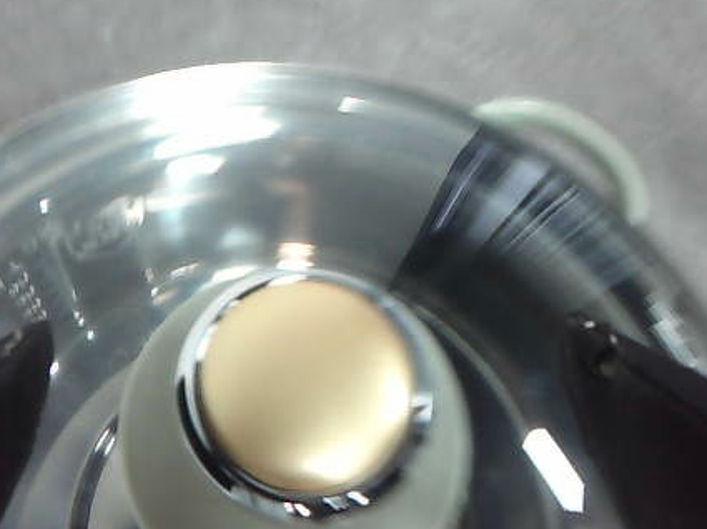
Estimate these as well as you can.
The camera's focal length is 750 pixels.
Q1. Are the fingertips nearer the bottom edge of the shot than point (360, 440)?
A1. Nope

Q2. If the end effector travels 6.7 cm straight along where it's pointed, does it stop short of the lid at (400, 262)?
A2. Yep

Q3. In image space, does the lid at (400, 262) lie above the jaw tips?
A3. Yep

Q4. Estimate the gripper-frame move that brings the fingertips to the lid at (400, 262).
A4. Right 3.1 cm / down 4.4 cm / forward 12.1 cm

